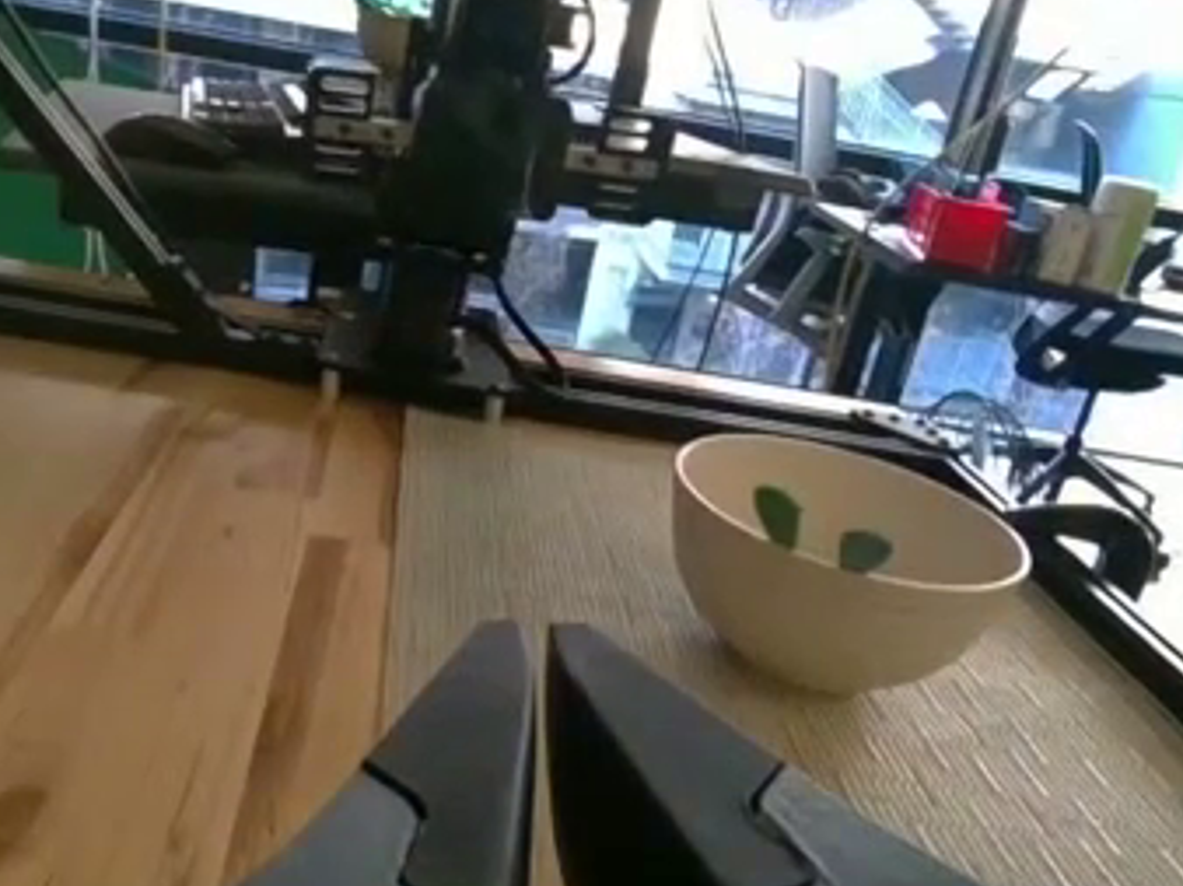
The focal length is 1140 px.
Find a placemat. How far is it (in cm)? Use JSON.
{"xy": [1016, 761], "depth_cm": 46.3}
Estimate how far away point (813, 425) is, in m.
0.81
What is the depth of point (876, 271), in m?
2.66
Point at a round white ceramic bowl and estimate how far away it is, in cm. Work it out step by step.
Position in the image: (852, 632)
Edge pixels: (674, 519), (990, 624)
Apparent size = √((990 − 674)² + (624 − 519)²) = 333 px
Real size ≈ 12.7 cm
Distance from the camera = focal length × real size ÷ apparent size = 1140 × 12.7 ÷ 333 = 43.5 cm
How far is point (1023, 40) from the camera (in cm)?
334.5
